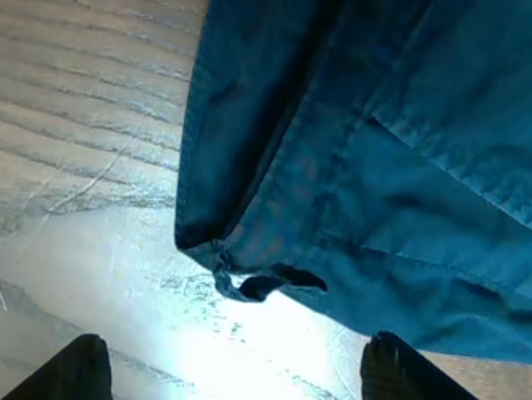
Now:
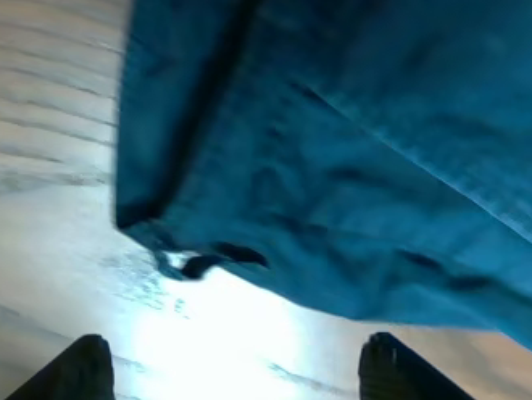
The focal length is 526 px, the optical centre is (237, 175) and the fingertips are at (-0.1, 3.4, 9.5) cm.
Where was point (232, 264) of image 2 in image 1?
[291, 288]
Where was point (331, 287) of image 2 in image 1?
[388, 314]
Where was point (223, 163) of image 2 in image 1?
[285, 186]
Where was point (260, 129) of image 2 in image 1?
[322, 155]
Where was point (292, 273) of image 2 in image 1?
[350, 297]
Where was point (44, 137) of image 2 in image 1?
[116, 161]
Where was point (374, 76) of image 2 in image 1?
[437, 105]
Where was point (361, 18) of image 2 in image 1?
[427, 49]
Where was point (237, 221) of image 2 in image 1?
[298, 244]
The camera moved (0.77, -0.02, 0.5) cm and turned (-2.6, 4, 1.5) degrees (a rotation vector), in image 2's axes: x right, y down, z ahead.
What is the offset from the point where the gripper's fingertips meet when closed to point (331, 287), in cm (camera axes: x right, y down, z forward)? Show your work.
Same point in image 1: (388, 314)
Lens distortion: small
Corrected for the turn = (388, 314) rotated by (2.6, -4, -1.5) degrees = (351, 283)
Shift in x = 351 - 331 = 20 px
Pixels from centre = 351 - 237 = 114 px
Depth = (focal length * move right - pixels from centre * move ahead) / shift = (526 * 0.77 - 114 * 0.5) / 20 = (405.02 - 57) / 20 = 348.02 / 20 = 17.4 cm
Right of the camera = (x - centre x) * depth / focal length = (331 - 237) * 17.4 / 526 = 3.1 cm
Down from the camera = (y - centre y) * depth / focal length = (287 - 175) * 17.4 / 526 = 3.7 cm
Offset = (right, down, depth) - fingertips = (3.1, 3.7, 17.4) - (-0.1, 3.4, 9.5) = (3.2, 0.3, 7.9) cm
Between the fingers? no
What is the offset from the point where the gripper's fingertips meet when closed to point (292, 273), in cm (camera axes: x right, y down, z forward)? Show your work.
Same point in image 1: (350, 297)
Lens distortion: small
Corrected for the turn = (350, 297) rotated by (2.6, -4, -1.5) degrees = (314, 268)
Shift in x = 314 - 292 = 22 px
Pixels from centre = 314 - 237 = 77 px
Depth = (focal length * move right - pixels from centre * move ahead) / shift = (526 * 0.77 - 77 * 0.5) / 22 = (405.02 - 38.5) / 22 = 366.52 / 22 = 16.7 cm
Right of the camera = (x - centre x) * depth / focal length = (292 - 237) * 16.7 / 526 = 1.7 cm
Down from the camera = (y - centre y) * depth / focal length = (273 - 175) * 16.7 / 526 = 3.1 cm
Offset = (right, down, depth) - fingertips = (1.7, 3.1, 16.7) - (-0.1, 3.4, 9.5) = (1.8, -0.3, 7.2) cm
Between the fingers? no
